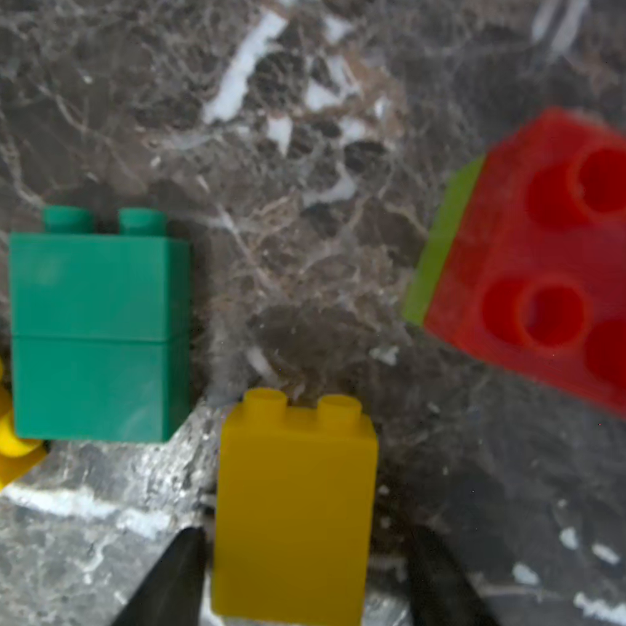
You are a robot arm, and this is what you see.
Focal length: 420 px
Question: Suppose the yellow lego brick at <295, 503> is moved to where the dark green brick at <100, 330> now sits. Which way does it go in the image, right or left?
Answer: left

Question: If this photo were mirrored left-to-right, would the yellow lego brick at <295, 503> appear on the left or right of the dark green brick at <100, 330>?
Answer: left

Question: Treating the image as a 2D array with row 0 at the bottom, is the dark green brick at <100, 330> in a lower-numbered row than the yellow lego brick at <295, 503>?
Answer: no

